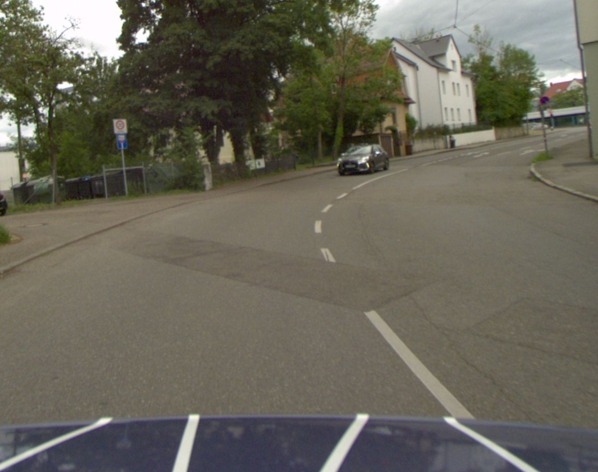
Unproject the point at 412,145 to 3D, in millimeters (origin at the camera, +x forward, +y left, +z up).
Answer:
(45327, -9234, 7936)

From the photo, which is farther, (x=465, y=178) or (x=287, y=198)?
(x=465, y=178)

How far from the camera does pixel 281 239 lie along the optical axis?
994 centimetres

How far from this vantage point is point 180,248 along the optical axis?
29.0 ft

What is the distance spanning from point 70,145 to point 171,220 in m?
25.9

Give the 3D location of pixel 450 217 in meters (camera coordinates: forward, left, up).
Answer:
(12.60, -3.34, 0.50)

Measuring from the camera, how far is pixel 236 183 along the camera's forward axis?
23332mm

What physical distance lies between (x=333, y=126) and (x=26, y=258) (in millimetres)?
36410

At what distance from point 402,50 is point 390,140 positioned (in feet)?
62.6

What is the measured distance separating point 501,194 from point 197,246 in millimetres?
10845

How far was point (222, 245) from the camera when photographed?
9.38 m

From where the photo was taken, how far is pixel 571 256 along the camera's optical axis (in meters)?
8.54

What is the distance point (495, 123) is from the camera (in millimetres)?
66698

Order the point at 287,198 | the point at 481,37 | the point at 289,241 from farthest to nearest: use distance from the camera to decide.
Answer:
1. the point at 481,37
2. the point at 287,198
3. the point at 289,241

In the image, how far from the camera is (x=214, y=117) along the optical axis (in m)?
22.4

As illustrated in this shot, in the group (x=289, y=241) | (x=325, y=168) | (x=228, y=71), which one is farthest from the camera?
(x=325, y=168)

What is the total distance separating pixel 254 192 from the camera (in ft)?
65.9

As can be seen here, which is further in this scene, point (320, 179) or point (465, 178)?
point (320, 179)

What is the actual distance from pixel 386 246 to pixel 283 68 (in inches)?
804

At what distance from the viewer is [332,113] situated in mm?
40130

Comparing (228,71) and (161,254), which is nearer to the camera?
(161,254)

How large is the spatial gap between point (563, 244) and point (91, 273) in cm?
767

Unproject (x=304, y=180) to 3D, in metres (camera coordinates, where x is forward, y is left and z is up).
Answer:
(25.31, -0.08, 2.80)
